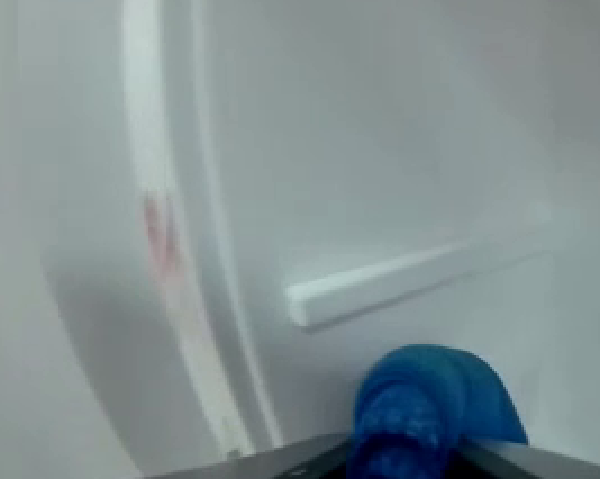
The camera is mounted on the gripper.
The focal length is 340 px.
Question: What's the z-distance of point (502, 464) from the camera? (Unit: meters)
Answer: 0.064 m

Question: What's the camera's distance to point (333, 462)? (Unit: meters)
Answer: 0.080 m

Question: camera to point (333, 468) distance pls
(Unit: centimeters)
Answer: 7.6 cm

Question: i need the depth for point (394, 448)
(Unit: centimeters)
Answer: 7.8 cm

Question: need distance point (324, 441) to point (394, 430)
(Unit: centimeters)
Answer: 2.5 cm

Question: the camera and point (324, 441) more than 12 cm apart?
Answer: no

